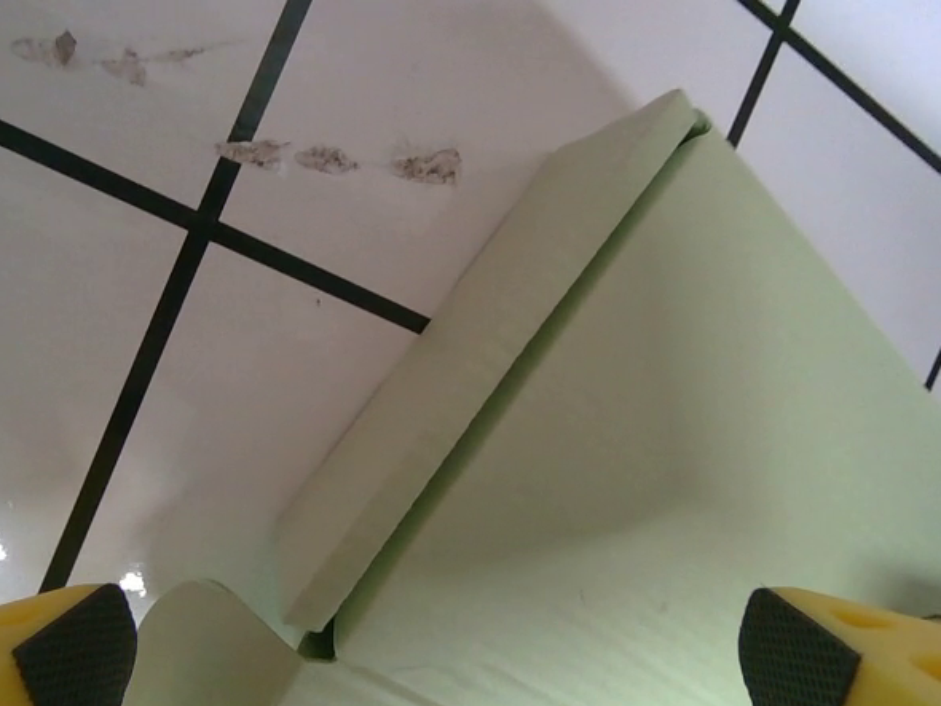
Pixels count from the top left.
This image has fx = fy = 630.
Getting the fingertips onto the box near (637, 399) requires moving three centimetres to the right, two centimetres up and two centimetres forward.
